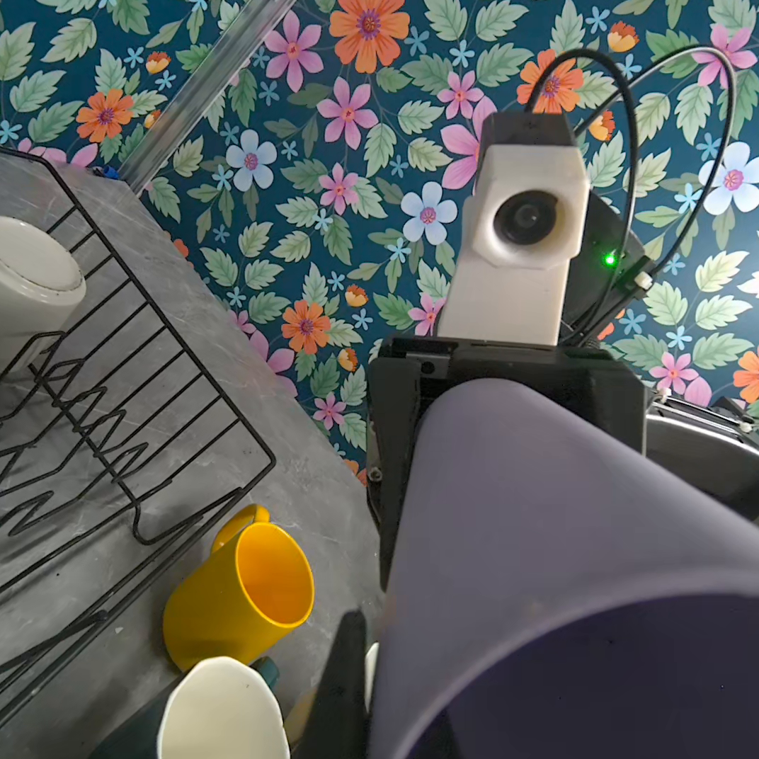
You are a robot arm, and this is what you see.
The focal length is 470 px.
Prompt: Which horizontal direction should the glossy yellow ceramic mug @ (245, 600) be moved so that it is in the centre of the image, not off to one side?
Response: right

Prompt: Horizontally in the photo, is the path from the glossy yellow ceramic mug @ (245, 600) to the white mug @ (4, 287) to the right or to the left?
Response: left

Prompt: Looking at the picture, is the glossy yellow ceramic mug @ (245, 600) down or up from the white mug @ (4, 287)? Just say which.
Response: down

Prompt: For grasp planning: is the width of the glossy yellow ceramic mug @ (245, 600) more than 50 millimeters? Write 1 for yes and 0 for no.
Response: 1

